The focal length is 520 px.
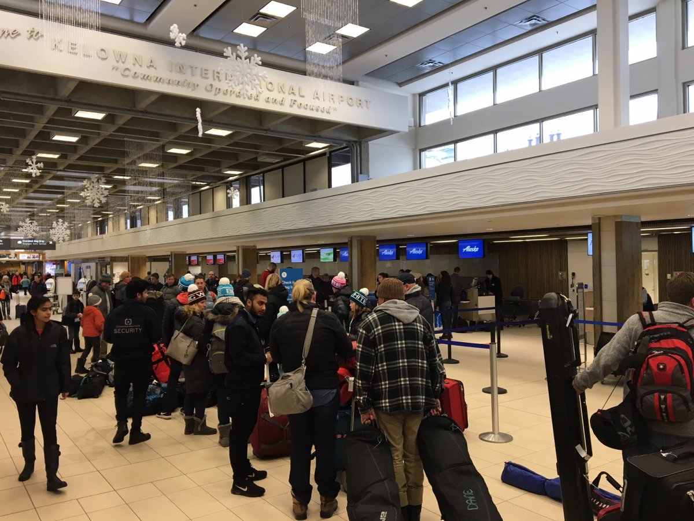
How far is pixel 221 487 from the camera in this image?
14.3 ft

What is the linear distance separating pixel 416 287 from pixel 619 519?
11.6 ft

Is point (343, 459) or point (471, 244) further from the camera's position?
point (471, 244)

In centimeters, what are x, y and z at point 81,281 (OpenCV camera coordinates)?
(-964, 75, 1883)

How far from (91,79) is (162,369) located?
508cm

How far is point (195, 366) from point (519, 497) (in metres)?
3.42

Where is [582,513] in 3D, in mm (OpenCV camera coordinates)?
(1455, 1559, 3197)

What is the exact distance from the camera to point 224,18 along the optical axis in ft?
36.7

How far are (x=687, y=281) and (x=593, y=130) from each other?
11.1m

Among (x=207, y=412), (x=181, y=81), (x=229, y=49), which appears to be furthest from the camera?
(x=181, y=81)

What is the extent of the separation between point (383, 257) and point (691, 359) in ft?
50.7

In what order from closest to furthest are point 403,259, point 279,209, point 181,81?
point 181,81, point 279,209, point 403,259

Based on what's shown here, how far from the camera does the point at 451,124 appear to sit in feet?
51.9

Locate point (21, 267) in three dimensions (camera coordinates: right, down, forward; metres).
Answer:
(-36.74, 0.75, 58.38)

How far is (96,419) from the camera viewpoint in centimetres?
654

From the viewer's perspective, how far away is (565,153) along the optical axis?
8.14 m

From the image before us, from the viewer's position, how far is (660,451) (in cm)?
267

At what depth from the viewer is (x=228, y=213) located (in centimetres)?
1853

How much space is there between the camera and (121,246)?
92.0ft

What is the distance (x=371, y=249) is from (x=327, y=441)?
11.8 m

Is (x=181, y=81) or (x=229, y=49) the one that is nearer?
(x=229, y=49)

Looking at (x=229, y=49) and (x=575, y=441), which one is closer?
(x=575, y=441)

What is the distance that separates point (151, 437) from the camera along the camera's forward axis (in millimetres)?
5770
